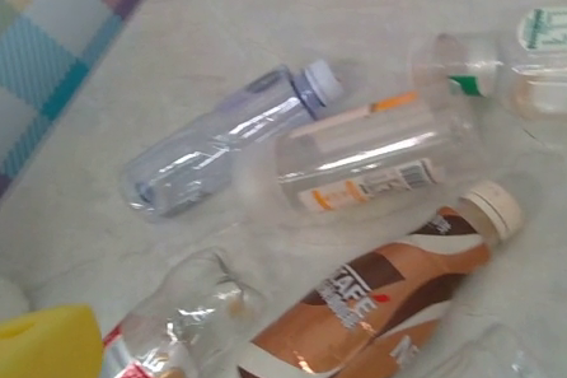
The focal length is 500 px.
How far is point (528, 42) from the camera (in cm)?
27.3
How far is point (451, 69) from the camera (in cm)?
31.1
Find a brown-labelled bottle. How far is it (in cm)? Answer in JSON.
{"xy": [318, 360], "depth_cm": 22.9}
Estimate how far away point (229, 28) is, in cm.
52.1
